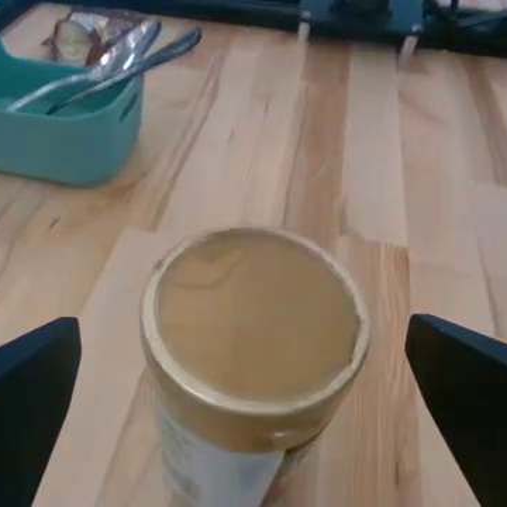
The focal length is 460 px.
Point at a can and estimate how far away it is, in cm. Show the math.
Location: (255, 323)
Endpoints: (153, 384), (368, 345)
Size in pixels = sqrt((368 - 153)^2 + (384 - 345)^2) = 219 px
Physical size: about 5.3 cm
Depth = focal length * physical size / size in pixels = 460 * 5.3 / 219 = 11.1 cm
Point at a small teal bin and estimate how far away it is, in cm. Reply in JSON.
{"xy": [68, 147], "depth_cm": 27.7}
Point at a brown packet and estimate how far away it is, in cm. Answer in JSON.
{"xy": [92, 27], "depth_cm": 41.3}
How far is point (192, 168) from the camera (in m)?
0.329
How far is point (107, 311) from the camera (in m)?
0.247
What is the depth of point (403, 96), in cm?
40.3
